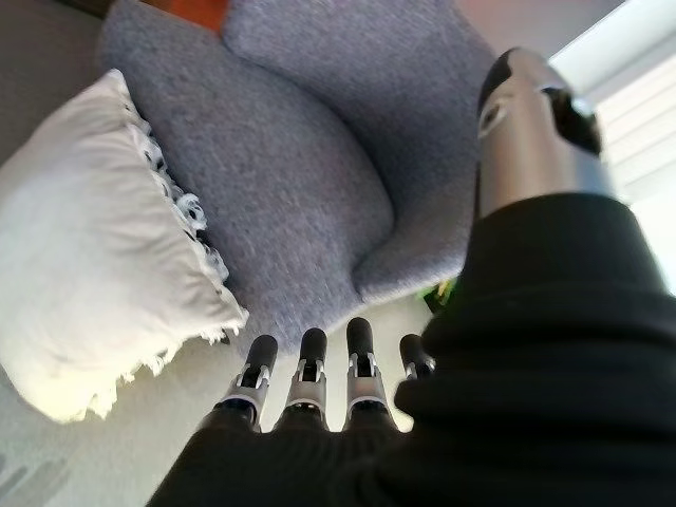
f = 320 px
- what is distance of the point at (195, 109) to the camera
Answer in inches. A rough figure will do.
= 18
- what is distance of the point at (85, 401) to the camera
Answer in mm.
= 479
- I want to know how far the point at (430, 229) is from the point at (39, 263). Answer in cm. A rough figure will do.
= 56
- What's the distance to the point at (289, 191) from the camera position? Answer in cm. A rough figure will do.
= 52
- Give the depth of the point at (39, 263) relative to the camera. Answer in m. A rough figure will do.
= 0.37
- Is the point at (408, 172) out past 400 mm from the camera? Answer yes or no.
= Yes.
